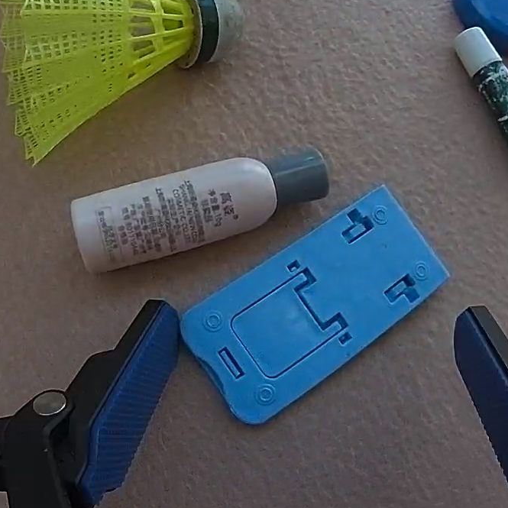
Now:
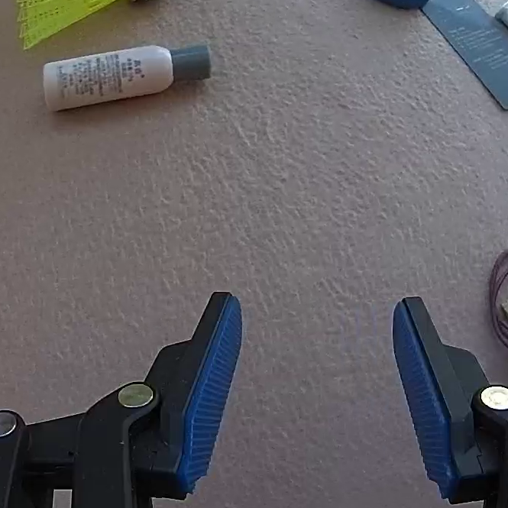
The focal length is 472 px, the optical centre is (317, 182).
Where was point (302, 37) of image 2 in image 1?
[417, 111]
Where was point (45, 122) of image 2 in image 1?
[85, 285]
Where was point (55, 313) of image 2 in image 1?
out of view
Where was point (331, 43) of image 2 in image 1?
[451, 118]
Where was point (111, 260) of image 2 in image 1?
[231, 481]
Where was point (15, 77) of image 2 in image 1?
[21, 206]
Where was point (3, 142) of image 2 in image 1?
[26, 320]
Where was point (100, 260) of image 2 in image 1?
[217, 483]
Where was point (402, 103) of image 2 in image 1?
out of view
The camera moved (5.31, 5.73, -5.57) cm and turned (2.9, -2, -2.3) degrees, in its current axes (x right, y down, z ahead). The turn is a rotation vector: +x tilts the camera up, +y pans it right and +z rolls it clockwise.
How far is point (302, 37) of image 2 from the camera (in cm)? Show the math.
Match in image 1: (417, 111)
Lens distortion: too large to triangulate
Estimated depth ≈ 23.1 cm
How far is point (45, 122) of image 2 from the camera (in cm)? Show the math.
Match in image 1: (85, 285)
Lens distortion: too large to triangulate
Estimated depth ≈ 17.4 cm
